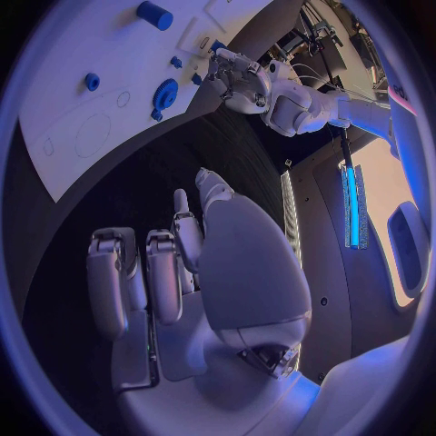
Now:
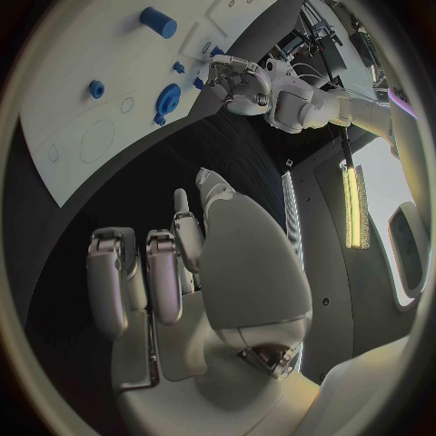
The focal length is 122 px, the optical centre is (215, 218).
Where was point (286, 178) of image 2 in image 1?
[285, 178]
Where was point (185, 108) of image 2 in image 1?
[183, 104]
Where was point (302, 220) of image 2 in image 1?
[300, 219]
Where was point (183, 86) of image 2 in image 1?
[180, 82]
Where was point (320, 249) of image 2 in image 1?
[318, 249]
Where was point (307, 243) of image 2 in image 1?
[305, 243]
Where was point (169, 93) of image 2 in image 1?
[166, 88]
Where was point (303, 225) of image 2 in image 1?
[302, 225]
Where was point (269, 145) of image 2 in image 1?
[268, 145]
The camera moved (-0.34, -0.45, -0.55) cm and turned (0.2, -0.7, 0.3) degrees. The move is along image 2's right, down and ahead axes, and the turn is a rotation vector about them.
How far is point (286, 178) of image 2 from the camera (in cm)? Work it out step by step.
In image 1: (285, 178)
Lens distortion: too large to triangulate
Depth by eye ≈ 243.4 cm
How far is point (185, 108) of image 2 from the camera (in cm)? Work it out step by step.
In image 1: (183, 104)
Lens distortion: too large to triangulate
Depth by eye ≈ 30.9 cm
